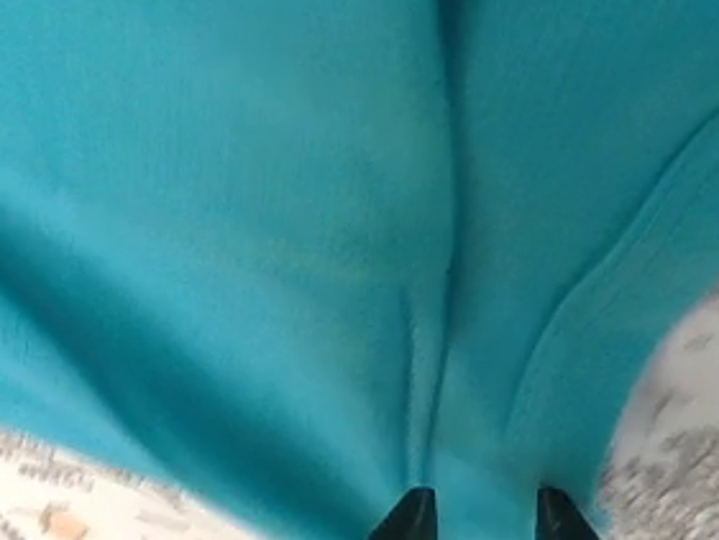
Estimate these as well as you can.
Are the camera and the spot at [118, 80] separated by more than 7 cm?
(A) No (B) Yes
B

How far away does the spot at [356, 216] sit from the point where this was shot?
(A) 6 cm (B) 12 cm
B

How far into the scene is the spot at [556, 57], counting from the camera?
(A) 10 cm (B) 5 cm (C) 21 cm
A

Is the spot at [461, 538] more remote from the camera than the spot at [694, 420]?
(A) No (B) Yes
B

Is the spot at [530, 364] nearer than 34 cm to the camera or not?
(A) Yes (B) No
A

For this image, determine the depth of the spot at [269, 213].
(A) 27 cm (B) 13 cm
B

